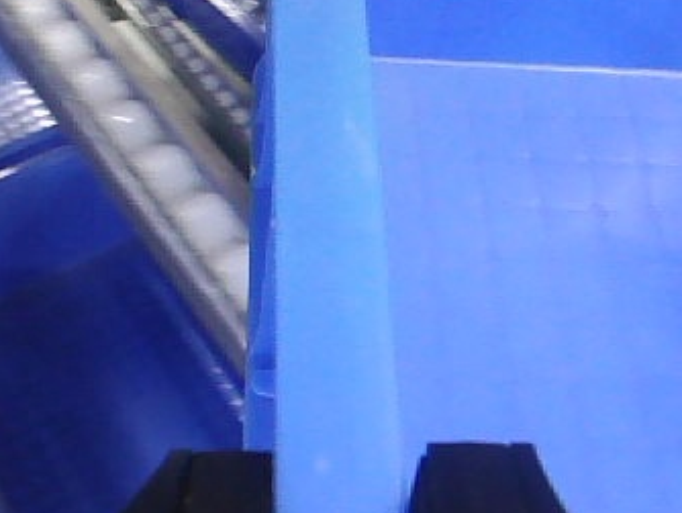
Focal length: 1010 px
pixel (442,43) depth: 365 mm.
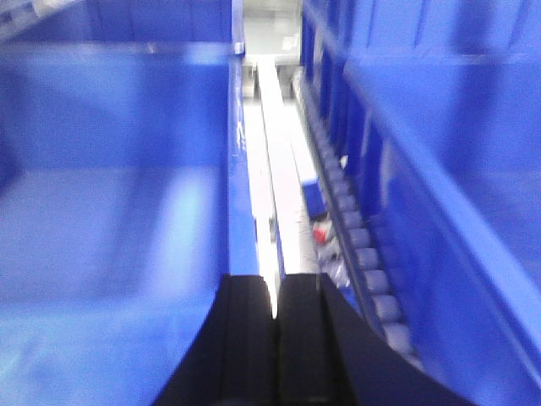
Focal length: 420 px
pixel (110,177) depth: 570 mm.
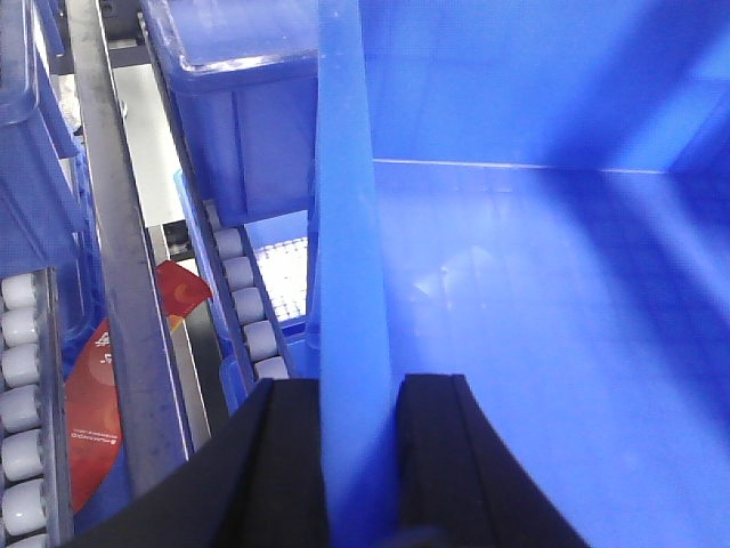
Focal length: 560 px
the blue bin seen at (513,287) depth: 328 mm.
